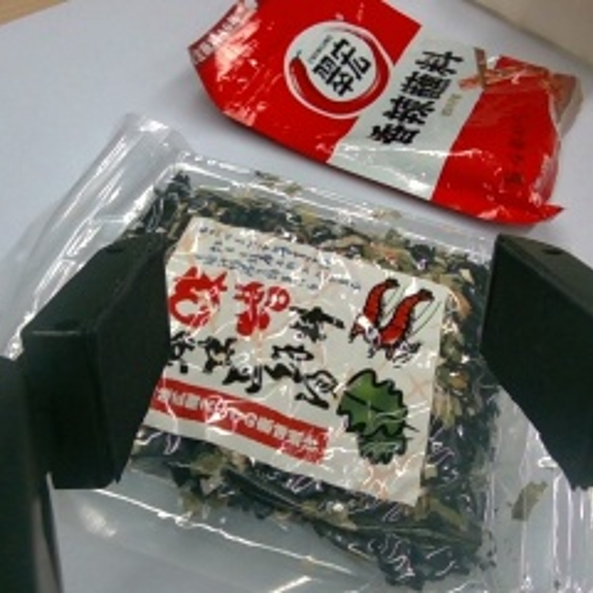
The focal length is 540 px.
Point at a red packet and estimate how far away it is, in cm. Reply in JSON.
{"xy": [433, 117], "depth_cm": 30.5}
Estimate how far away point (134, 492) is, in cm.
17.9
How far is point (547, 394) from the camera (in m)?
0.089
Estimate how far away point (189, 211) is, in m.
0.250
